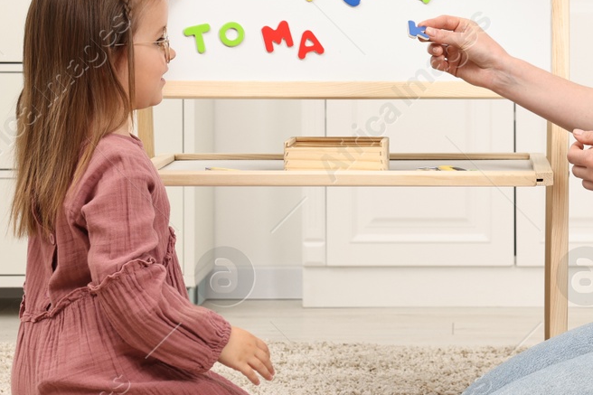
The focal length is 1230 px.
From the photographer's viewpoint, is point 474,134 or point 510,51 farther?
point 474,134

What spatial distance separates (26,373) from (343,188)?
1.38m

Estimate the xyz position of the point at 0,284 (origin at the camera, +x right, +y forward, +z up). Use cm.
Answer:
(-64, 276, -18)

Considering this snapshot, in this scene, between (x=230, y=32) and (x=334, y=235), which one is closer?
(x=230, y=32)

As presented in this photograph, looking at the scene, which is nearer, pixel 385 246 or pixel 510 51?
pixel 510 51

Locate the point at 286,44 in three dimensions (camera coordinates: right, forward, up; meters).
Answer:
(-0.02, 1.88, 0.23)

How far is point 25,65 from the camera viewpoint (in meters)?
1.52

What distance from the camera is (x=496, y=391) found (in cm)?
154

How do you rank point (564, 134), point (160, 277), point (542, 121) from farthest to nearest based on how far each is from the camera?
point (542, 121)
point (564, 134)
point (160, 277)

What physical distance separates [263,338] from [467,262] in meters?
0.57

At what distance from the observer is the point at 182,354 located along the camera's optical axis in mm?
1487

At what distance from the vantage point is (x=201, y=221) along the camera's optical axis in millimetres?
2891

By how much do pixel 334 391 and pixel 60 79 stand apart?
0.78 m

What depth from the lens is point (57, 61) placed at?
4.94 feet

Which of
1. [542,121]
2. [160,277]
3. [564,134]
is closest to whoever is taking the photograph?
[160,277]

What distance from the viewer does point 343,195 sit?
286cm

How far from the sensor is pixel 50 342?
154 centimetres

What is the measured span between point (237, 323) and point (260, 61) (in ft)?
3.15

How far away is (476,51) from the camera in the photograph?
1705mm

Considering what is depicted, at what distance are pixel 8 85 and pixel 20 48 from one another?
0.09 metres

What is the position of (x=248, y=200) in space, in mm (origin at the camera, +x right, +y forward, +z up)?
(-117, 3059, -5)

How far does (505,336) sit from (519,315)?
242mm

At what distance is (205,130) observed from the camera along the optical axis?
9.67 ft
